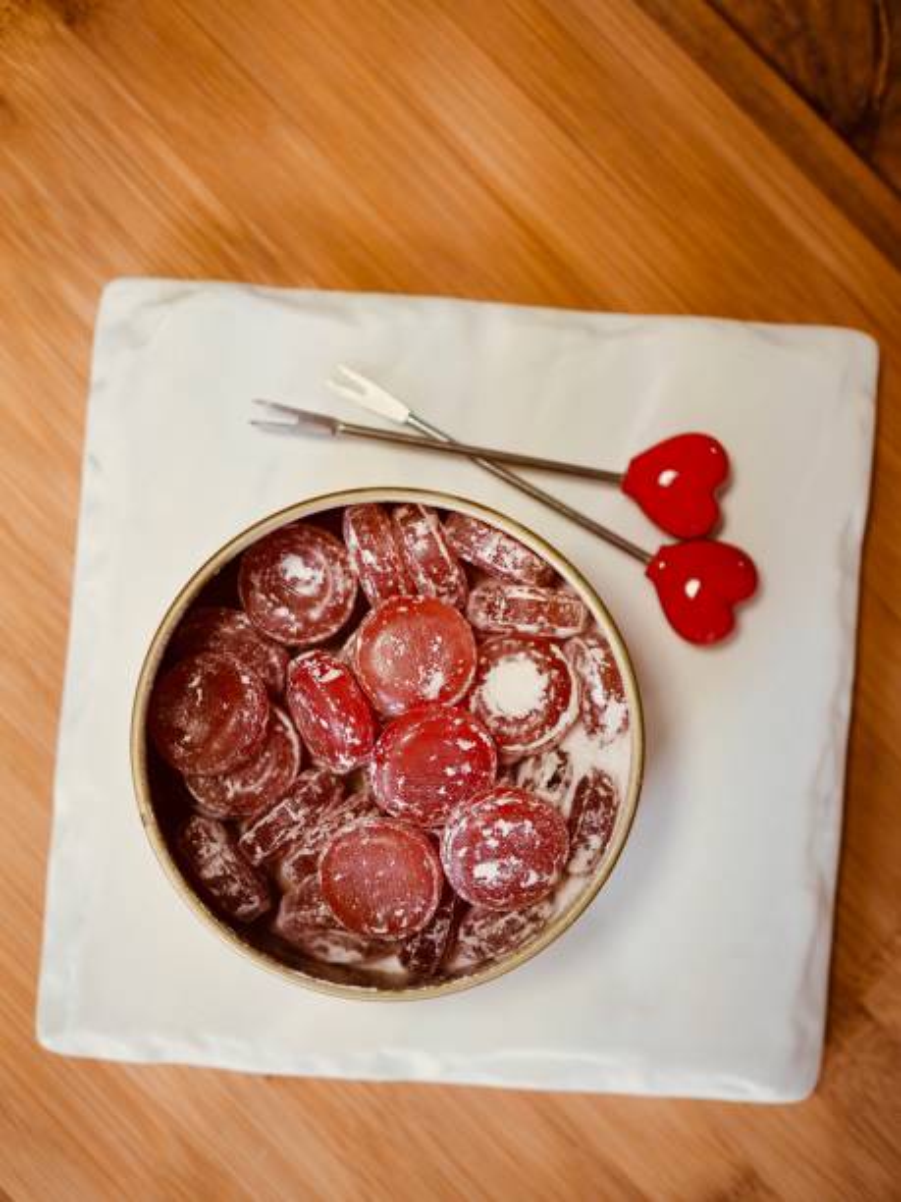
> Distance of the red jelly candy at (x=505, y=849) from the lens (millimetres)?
314mm.
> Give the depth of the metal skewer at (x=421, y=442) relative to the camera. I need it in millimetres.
342mm.
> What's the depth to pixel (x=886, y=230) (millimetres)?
356mm.
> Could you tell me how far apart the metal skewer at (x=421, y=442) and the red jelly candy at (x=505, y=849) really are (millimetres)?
84mm.
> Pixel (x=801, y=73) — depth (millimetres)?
357mm.
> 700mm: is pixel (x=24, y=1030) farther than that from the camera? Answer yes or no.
No.
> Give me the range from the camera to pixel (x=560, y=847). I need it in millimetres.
317mm.
